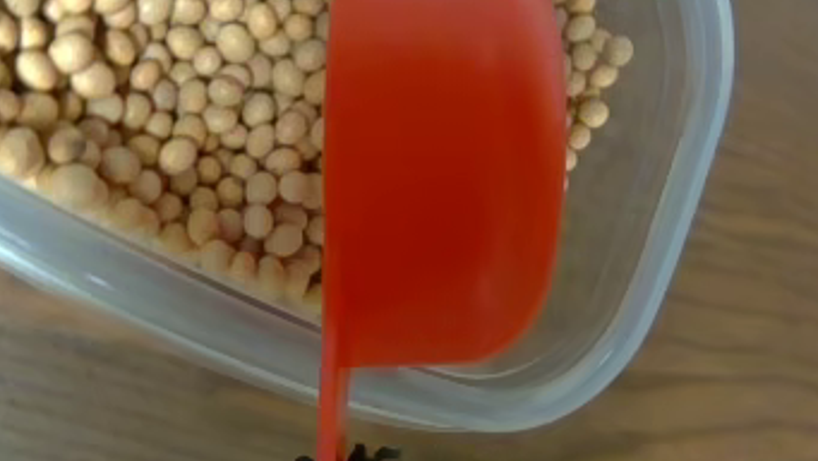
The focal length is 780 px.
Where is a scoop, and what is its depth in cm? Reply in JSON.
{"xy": [447, 73], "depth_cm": 9.2}
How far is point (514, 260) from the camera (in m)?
0.096
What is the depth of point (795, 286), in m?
0.285
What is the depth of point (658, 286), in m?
0.156
